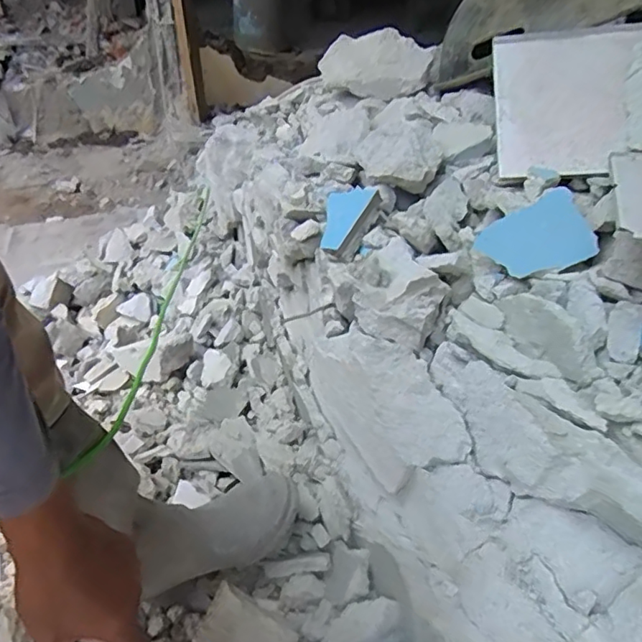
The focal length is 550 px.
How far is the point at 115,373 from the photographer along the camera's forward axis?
1.164m

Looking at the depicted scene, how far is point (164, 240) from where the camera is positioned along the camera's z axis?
146.9 cm

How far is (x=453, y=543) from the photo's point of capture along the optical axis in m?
0.479

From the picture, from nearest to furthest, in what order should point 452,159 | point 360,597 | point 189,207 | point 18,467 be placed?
point 18,467
point 360,597
point 452,159
point 189,207

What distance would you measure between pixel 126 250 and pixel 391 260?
1.118 metres

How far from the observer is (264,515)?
0.678 metres

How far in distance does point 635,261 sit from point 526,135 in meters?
0.192

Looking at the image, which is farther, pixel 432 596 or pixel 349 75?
pixel 349 75

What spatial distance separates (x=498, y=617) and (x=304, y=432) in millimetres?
472

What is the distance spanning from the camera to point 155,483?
898 mm

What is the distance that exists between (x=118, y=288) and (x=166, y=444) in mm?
594

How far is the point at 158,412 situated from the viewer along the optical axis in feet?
3.471

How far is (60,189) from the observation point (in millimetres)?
2517

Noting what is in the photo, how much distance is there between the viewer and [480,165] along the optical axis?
2.261 feet

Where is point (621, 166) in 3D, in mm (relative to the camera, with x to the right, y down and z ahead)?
(289, -149, 533)

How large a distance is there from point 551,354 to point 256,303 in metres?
0.729

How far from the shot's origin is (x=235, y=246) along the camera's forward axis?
4.428ft

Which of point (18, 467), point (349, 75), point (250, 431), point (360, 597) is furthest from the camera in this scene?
point (349, 75)

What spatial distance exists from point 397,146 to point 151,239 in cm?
97.4

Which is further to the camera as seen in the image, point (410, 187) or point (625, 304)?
point (410, 187)

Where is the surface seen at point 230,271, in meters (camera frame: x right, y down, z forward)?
(-0.203, -0.113, 1.251)

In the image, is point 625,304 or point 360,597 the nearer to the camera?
point 625,304

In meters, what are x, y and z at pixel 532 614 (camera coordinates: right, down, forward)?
(0.153, 0.212, 0.400)
